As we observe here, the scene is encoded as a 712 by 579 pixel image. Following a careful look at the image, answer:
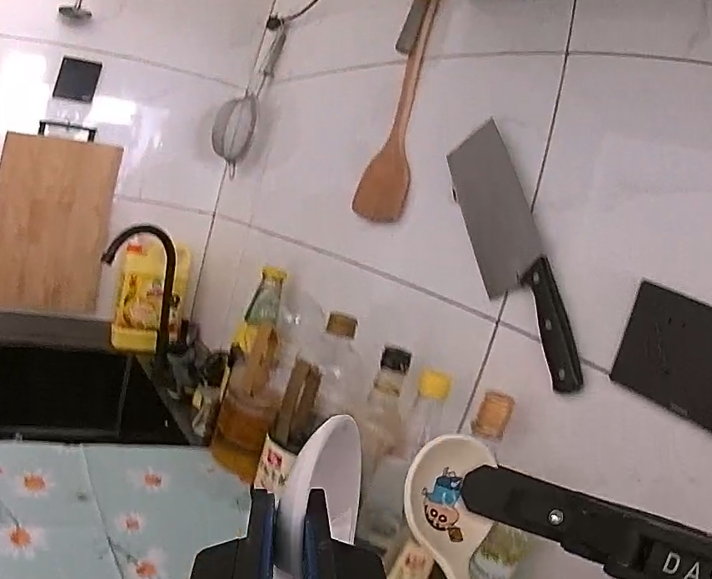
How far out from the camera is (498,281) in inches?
20.06

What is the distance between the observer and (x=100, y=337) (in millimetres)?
1000

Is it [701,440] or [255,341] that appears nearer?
[701,440]

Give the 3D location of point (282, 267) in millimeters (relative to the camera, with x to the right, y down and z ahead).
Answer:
(-122, -37, 860)

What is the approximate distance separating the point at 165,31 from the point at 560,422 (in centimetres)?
103.5

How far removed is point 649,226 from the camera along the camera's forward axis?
39.6cm

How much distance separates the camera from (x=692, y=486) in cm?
32.5

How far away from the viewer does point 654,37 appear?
0.397 meters

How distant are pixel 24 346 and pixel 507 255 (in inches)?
34.88

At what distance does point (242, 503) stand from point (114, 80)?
34.07 inches

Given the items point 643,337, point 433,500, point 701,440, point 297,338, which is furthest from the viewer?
point 297,338

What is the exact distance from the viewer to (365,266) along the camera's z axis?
689mm

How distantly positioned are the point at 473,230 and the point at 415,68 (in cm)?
26.1

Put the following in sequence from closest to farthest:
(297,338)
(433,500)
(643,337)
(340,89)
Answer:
(433,500) < (643,337) < (297,338) < (340,89)

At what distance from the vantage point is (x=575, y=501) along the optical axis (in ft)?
0.510

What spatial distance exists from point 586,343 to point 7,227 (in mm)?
1004

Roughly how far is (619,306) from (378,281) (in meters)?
0.325

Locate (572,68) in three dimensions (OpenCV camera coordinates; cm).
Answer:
(22.9, -23.7, 47.3)

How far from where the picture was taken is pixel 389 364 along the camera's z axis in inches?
21.35

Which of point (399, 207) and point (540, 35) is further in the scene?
point (399, 207)

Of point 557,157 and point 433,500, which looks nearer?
point 433,500

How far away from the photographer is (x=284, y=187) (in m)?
0.895

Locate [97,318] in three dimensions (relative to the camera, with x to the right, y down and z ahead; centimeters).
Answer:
(-55.9, 4.9, 102.2)
